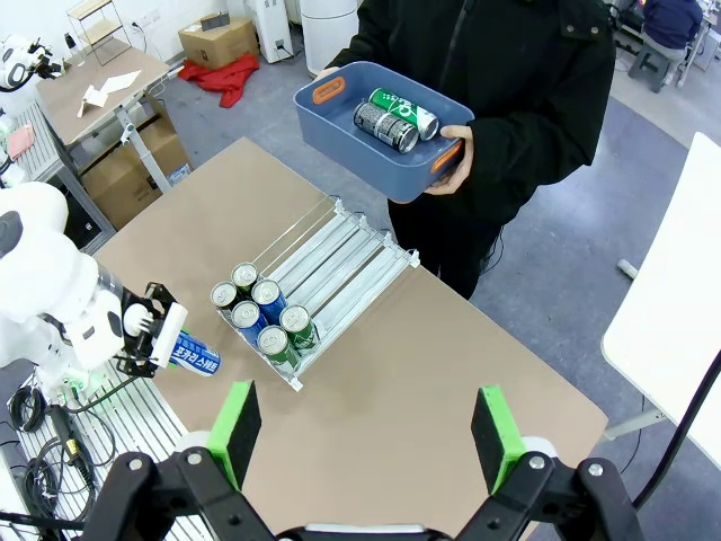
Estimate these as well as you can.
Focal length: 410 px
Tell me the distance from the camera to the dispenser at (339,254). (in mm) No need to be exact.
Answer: 897
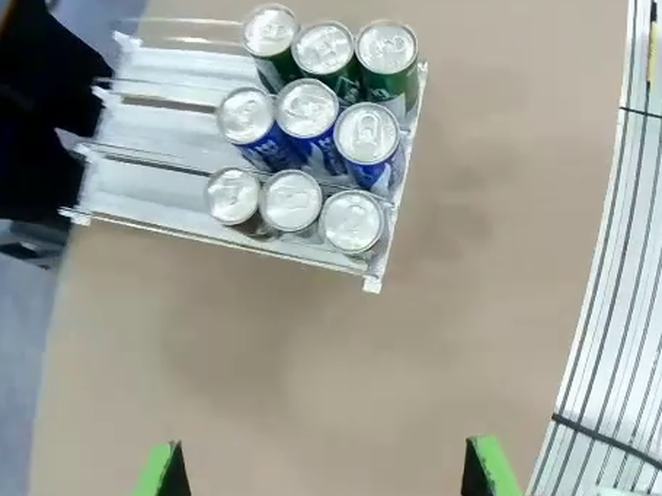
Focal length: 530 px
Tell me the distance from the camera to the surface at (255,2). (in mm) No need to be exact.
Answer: 588
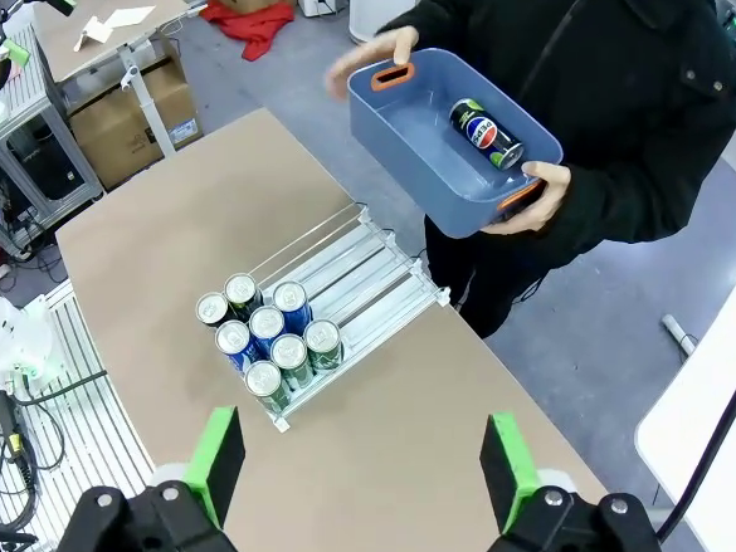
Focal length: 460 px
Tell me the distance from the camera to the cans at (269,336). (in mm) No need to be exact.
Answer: 633
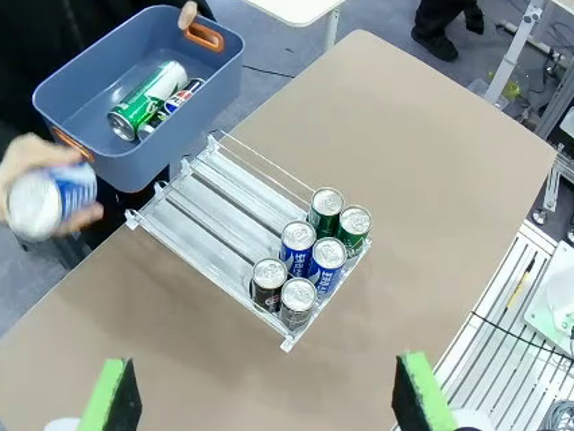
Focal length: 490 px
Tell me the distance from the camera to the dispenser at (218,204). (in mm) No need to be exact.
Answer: 898
